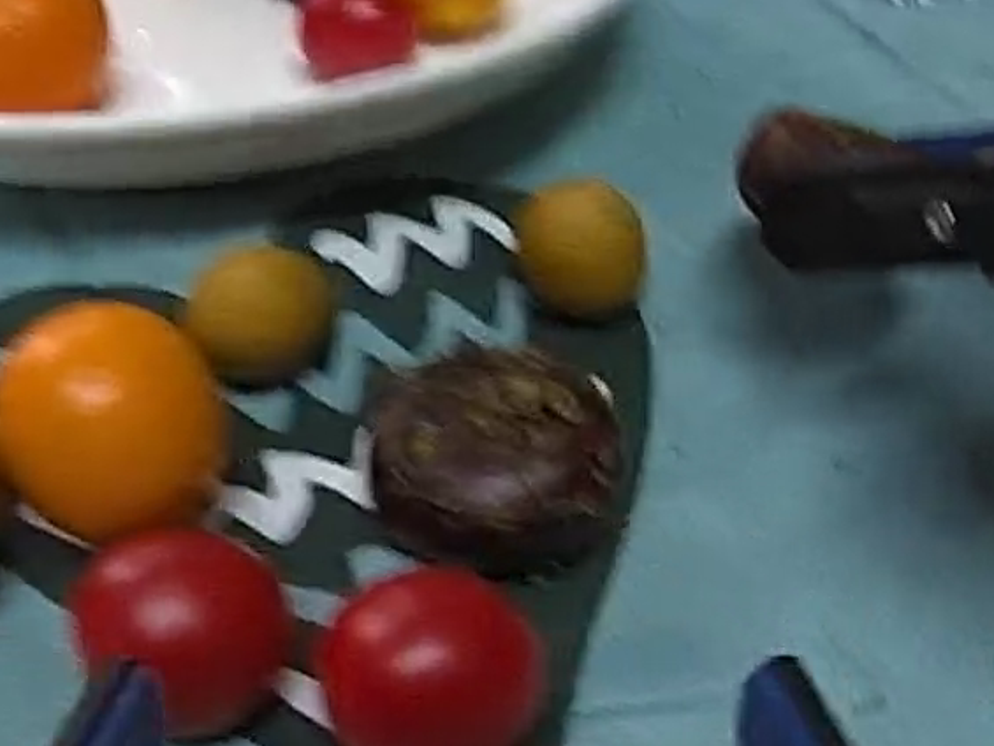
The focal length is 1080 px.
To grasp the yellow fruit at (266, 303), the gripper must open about 0.026 m.
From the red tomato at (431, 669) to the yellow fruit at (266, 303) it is 0.082 m.
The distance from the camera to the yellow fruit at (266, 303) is 0.191 m.
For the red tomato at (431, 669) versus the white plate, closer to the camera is the red tomato.
